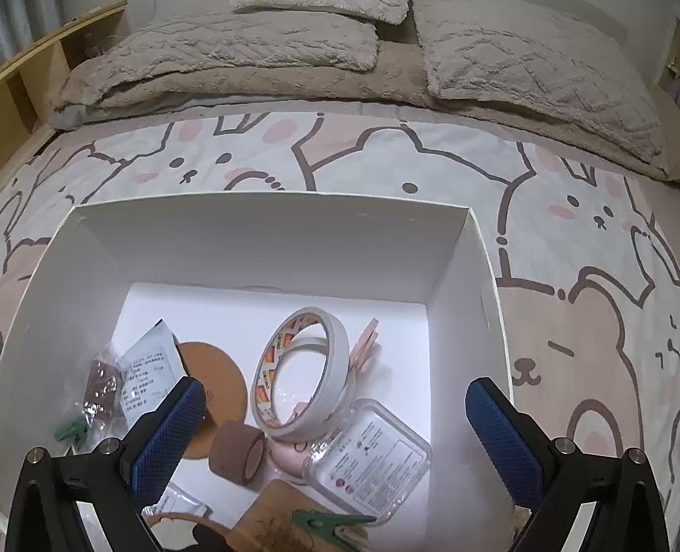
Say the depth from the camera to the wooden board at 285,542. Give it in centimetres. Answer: That's 14.1 centimetres.
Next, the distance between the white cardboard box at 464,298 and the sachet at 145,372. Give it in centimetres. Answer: Looks like 23.5 centimetres.
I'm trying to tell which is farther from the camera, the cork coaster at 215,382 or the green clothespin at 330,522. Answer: The cork coaster.
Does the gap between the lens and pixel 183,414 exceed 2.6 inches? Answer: yes
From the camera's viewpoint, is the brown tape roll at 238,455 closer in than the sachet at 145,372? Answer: yes
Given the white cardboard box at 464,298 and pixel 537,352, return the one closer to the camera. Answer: The white cardboard box at 464,298, by the look of it.
